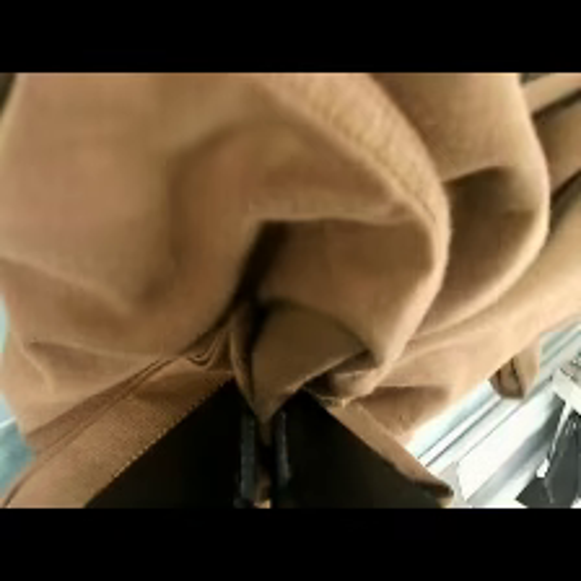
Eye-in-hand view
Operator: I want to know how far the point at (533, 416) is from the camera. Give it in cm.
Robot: That's 52.0 centimeters.
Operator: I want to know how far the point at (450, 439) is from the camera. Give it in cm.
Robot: That's 41.6 centimeters.
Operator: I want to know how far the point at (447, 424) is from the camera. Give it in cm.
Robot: That's 40.0 centimeters.
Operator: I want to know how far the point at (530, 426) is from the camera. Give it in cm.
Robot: That's 52.6 centimeters.
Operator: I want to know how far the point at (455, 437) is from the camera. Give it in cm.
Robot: That's 42.0 centimeters.
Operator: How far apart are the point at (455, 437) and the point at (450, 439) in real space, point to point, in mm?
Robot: Estimated: 6 millimeters.
